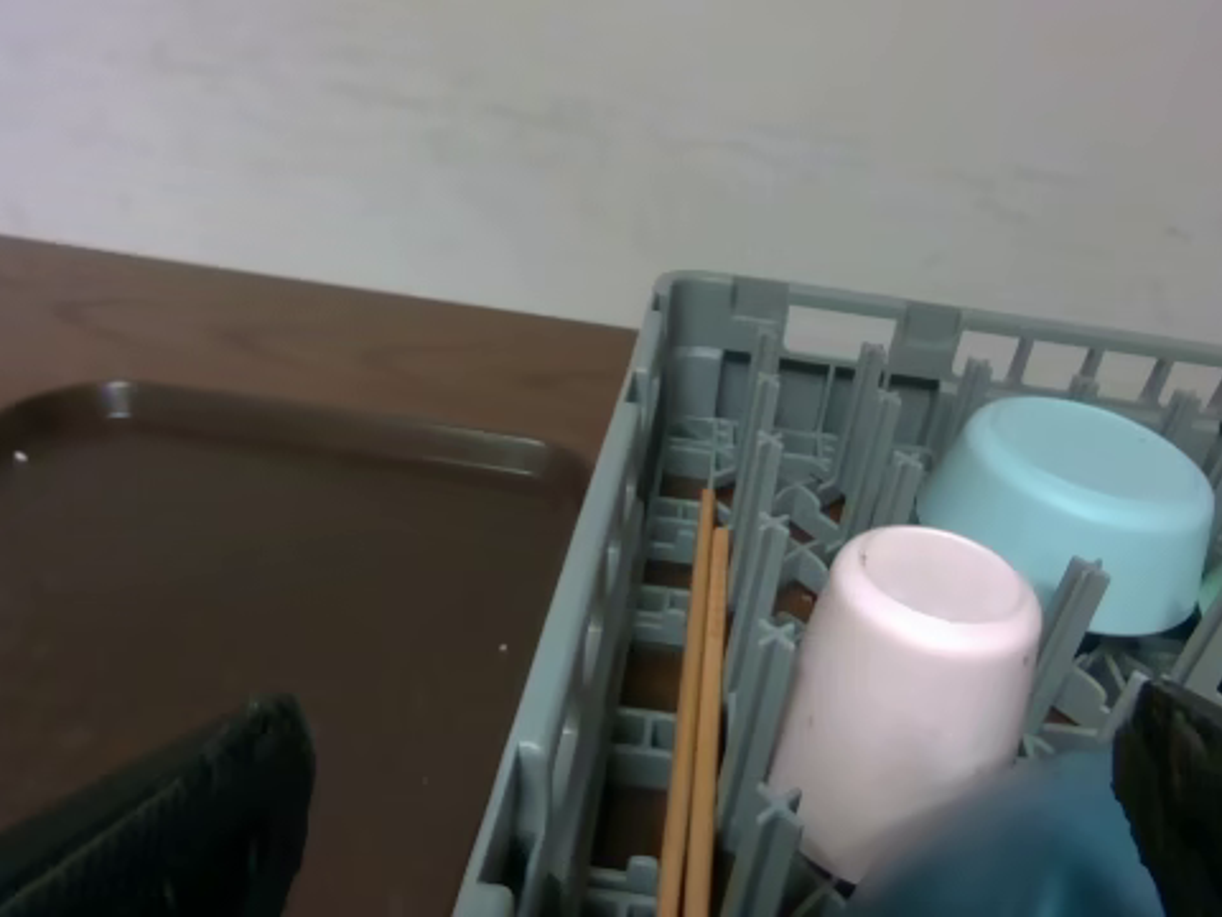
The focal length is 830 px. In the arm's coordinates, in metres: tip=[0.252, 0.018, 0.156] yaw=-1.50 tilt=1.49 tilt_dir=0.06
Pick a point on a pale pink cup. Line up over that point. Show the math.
Pale pink cup: pixel (902, 724)
Going straight down, the gripper lands: below the picture
Gap right in the picture ~ 0.060 m
Gap up in the picture ~ 0.085 m
Picture right, in the arm's axes = (cos(yaw), sin(yaw)) = (cos(-1.50), sin(-1.50)) = (0.071, -0.997)
Picture up, in the arm's axes = (-sin(yaw), cos(yaw)) = (0.997, 0.071)
Move = gap right * picture right + gap up * picture up = 0.060 * (0.071, -0.997) + 0.085 * (0.997, 0.071) = (0.089, -0.054) m
Target = tip + move = (0.252, 0.018) + (0.089, -0.054) = (0.341, -0.036) m
Distance to move = sqrt(0.089**2 + (-0.054)**2) = 0.104 m
Lined up to begin with (within 0.02 m)? 0.104 >= 0.02, so no
